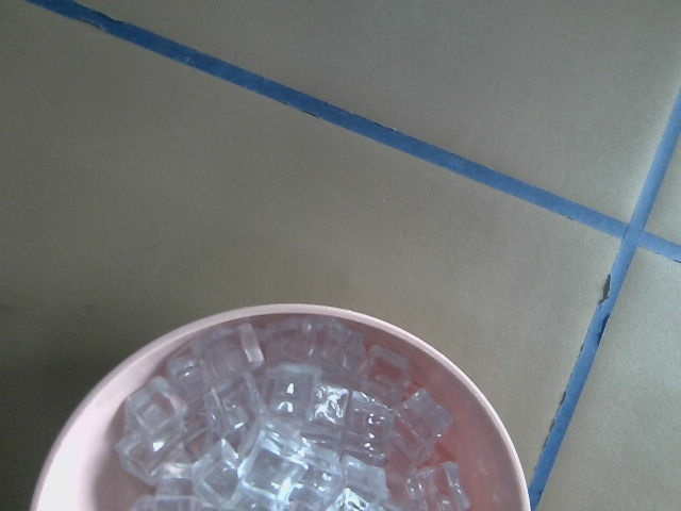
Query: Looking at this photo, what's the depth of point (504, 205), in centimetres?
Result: 30.2 cm.
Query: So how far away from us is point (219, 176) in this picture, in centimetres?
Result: 28.8 cm.
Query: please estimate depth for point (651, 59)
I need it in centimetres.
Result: 30.6 cm.
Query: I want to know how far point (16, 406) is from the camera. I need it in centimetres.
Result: 28.3 cm.
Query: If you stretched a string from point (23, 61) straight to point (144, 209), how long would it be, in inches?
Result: 4.2 in.
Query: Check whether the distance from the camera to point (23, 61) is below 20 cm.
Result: No.
